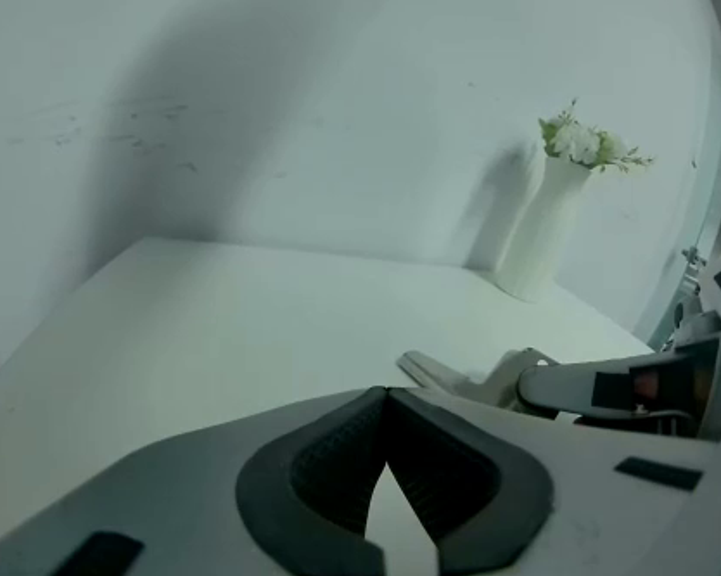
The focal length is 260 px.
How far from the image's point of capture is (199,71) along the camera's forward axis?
244 mm

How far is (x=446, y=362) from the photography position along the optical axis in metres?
0.238

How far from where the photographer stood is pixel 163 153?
11.16 inches

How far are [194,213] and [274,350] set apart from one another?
26.0cm

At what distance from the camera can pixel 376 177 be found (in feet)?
1.200

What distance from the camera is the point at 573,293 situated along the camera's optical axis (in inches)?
23.51

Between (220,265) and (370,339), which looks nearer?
(370,339)

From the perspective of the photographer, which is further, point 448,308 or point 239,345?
point 448,308

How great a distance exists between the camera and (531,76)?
1.040 feet

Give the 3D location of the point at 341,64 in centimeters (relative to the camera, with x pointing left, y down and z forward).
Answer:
(3.1, -29.6, 27.7)

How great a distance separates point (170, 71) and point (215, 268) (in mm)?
271

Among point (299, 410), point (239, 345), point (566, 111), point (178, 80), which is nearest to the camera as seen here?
point (299, 410)

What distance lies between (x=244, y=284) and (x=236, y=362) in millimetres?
112

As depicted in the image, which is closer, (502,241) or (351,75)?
(351,75)

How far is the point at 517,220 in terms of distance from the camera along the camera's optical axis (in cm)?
45.8

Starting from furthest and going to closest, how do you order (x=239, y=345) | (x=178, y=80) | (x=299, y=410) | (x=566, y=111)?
(x=566, y=111) > (x=178, y=80) > (x=239, y=345) > (x=299, y=410)

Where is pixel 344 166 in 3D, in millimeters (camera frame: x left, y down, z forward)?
(24, -173, 349)

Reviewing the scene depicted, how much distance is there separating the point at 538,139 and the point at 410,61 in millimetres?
289

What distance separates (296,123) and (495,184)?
1.147ft

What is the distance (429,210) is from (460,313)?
0.613 ft

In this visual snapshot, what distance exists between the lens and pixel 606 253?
568 mm

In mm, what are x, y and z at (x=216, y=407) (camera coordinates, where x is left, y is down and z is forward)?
(91, 77, 152)

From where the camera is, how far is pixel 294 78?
276 millimetres
